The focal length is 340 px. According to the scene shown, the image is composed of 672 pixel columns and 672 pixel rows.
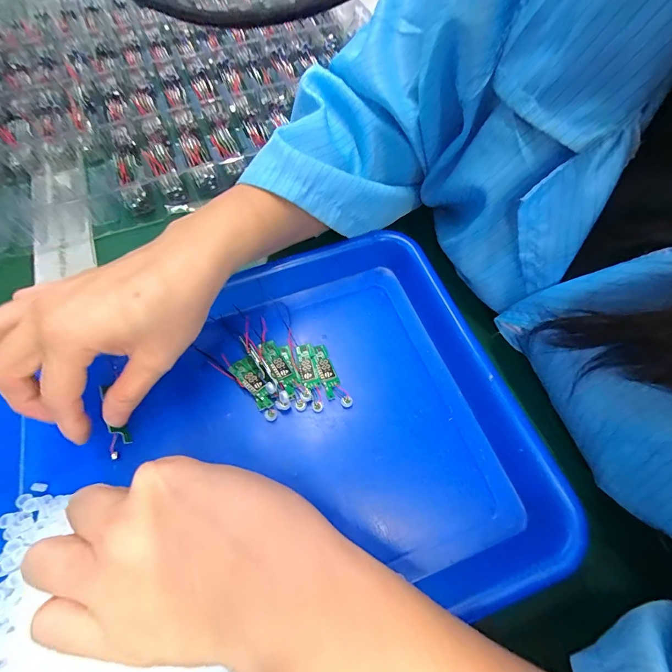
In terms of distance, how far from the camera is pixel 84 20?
406mm

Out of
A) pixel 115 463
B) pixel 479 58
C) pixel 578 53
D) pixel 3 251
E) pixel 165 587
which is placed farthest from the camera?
pixel 3 251

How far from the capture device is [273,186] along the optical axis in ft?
0.717

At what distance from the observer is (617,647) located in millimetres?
140

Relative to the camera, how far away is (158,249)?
18.9 cm

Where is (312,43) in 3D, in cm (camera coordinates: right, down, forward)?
(-3.0, -36.7, 42.0)

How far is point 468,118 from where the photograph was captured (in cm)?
19.6

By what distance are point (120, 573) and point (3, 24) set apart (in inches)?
25.84

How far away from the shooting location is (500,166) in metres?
0.187

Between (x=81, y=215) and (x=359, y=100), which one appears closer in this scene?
(x=359, y=100)

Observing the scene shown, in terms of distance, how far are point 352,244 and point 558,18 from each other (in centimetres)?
16.4

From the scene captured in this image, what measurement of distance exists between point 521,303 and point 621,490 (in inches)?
4.49

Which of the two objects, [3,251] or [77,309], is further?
[3,251]

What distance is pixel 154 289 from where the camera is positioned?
0.576 ft

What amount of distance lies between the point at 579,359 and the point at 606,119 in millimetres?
115

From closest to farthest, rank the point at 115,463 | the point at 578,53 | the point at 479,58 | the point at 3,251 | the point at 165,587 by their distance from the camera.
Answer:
the point at 165,587, the point at 578,53, the point at 479,58, the point at 115,463, the point at 3,251

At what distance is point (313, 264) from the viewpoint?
269 millimetres

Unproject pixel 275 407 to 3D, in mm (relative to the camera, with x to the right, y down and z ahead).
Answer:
(-41, 49, 230)

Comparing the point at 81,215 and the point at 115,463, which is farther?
the point at 81,215

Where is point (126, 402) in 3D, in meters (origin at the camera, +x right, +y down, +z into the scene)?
(-0.124, 0.040, 0.198)

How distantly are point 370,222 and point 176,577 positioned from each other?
0.247m

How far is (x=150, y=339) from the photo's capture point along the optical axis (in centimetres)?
17.7
